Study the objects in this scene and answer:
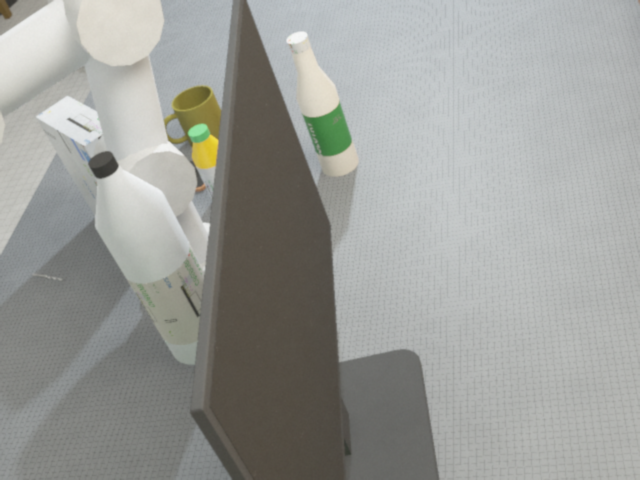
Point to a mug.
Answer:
(196, 114)

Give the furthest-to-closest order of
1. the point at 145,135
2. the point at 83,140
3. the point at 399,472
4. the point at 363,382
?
the point at 83,140 > the point at 145,135 > the point at 363,382 > the point at 399,472

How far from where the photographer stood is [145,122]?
1088 mm

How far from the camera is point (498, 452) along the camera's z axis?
91.4cm

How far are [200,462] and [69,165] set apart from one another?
57.4cm

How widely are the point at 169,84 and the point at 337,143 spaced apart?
564mm

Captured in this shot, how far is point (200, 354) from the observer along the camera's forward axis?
52.6 cm

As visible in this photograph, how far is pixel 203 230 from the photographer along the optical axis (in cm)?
122.9

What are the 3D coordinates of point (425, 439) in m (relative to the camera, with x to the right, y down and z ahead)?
(0.114, 0.216, 0.940)

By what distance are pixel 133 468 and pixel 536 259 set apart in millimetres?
561

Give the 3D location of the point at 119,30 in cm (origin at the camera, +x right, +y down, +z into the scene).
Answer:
(-23.1, -24.1, 99.9)

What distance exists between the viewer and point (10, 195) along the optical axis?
3.107 meters

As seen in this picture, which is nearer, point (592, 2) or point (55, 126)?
point (55, 126)

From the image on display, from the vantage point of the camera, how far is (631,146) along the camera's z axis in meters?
1.207

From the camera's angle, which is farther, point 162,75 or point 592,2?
point 162,75

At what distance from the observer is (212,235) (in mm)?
610

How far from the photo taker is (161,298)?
3.469 feet

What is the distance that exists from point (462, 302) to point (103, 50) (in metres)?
0.527
